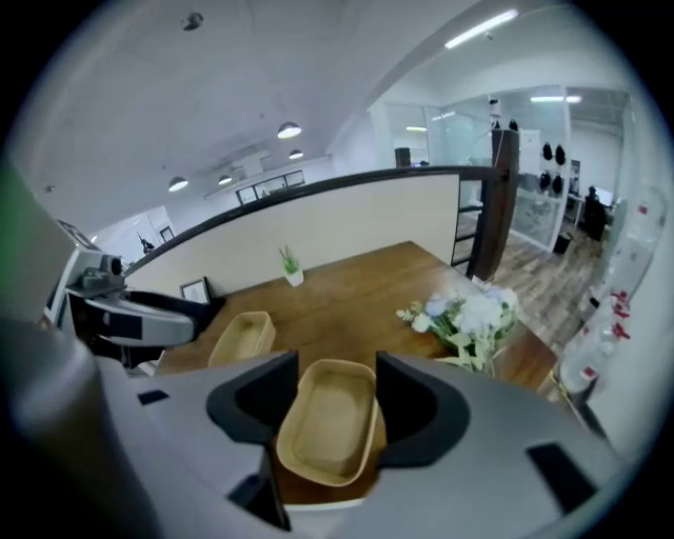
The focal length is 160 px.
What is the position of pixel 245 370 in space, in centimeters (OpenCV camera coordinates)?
(-4.5, 4.7, 6.4)

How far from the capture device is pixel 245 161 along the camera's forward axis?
435.0 cm

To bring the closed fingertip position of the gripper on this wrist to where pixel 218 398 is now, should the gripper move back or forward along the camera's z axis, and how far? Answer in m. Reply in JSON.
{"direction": "back", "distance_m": 0.067}

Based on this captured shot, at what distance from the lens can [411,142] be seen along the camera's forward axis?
8.555ft

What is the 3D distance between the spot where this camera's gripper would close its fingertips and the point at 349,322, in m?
0.245

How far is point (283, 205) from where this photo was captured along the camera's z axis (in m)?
0.461

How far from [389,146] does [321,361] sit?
3.419m

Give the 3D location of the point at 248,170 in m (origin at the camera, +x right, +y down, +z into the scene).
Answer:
(-3.190, -3.637, 4.553)

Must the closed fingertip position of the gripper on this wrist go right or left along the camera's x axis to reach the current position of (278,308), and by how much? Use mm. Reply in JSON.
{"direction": "left", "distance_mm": 165}

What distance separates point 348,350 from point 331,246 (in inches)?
14.34

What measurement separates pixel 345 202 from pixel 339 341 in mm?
415

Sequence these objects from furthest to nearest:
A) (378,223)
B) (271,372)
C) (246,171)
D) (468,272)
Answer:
1. (246,171)
2. (468,272)
3. (378,223)
4. (271,372)

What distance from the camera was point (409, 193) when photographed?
1.676ft

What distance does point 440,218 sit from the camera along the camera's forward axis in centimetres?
58.2

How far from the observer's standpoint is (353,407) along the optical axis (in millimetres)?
194

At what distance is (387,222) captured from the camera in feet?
1.811

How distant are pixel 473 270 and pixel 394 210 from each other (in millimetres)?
946

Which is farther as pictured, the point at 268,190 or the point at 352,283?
the point at 268,190

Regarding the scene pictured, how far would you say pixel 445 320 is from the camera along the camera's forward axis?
0.248 metres

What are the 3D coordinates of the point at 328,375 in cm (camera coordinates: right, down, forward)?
(-1.8, 17.5, 24.5)

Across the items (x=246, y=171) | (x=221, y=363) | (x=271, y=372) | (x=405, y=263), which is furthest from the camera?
(x=246, y=171)

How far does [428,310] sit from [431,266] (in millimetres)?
229

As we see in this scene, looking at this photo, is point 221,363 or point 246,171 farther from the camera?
point 246,171

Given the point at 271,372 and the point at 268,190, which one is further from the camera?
the point at 268,190

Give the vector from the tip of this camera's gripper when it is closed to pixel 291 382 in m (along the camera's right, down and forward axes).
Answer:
(-0.024, 0.018, -0.017)

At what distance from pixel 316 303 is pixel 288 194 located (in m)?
0.363

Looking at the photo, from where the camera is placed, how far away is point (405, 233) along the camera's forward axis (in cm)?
58.5
